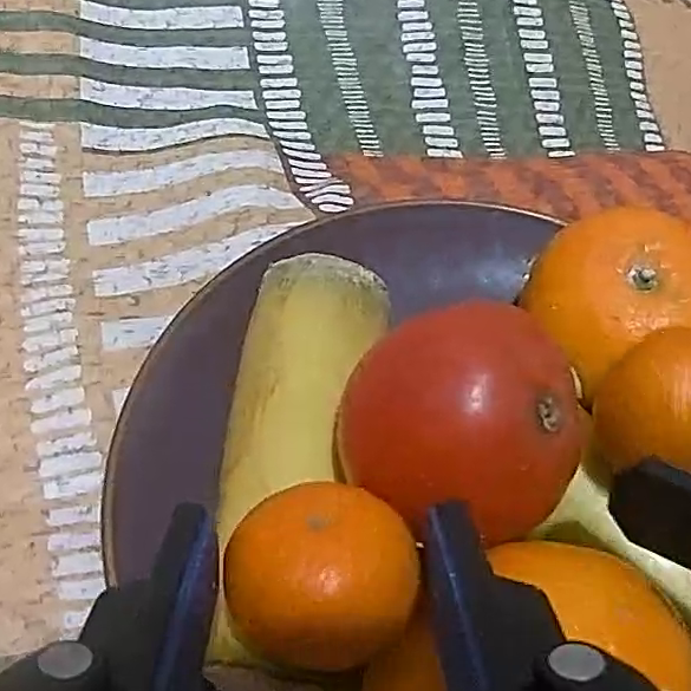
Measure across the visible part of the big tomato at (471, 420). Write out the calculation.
Physical span: about 4.6 cm
Edge pixels: (370, 350), (566, 487)
Apparent span = sqrt((566 - 370)^2 + (487 - 350)^2) = 239 px
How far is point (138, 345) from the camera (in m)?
0.203
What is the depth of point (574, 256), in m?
0.181
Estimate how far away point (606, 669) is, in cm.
7.3
